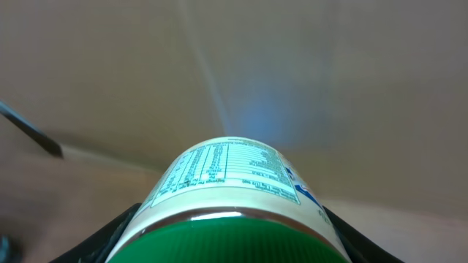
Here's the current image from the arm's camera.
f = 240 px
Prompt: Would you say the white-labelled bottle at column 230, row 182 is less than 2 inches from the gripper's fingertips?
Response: Yes.

